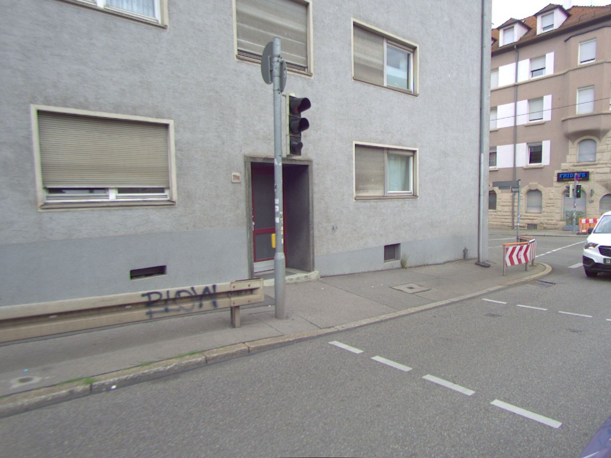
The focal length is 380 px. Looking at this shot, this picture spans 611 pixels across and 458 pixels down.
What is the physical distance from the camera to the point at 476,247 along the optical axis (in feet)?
28.0

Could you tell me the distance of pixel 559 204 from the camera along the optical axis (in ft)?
89.1

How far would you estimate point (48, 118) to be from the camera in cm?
530

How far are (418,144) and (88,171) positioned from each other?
26.0ft

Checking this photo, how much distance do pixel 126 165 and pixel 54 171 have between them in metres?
0.92

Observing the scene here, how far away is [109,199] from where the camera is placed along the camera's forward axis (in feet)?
19.0

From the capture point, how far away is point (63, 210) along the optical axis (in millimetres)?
5369

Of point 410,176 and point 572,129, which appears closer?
point 410,176

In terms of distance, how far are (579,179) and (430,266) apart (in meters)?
22.6

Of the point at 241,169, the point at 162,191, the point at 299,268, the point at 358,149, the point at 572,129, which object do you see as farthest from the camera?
the point at 572,129

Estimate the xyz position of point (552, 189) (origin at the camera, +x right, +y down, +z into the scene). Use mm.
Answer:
(18432, -2823, 27528)

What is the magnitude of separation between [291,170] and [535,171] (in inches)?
1064

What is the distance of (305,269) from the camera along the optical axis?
8087 mm

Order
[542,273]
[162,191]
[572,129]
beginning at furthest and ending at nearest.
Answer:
[572,129], [542,273], [162,191]

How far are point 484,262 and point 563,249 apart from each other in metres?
10.0

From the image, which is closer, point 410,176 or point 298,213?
point 298,213

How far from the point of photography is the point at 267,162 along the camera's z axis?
7881mm

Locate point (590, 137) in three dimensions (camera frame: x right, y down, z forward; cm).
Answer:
(1984, -611, 2552)

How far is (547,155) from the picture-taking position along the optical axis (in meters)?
27.6

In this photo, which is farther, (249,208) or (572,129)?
(572,129)

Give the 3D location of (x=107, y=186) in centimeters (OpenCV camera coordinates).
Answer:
(-298, -62, 586)

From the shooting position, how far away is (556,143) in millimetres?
27014

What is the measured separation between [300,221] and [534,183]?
27000 millimetres
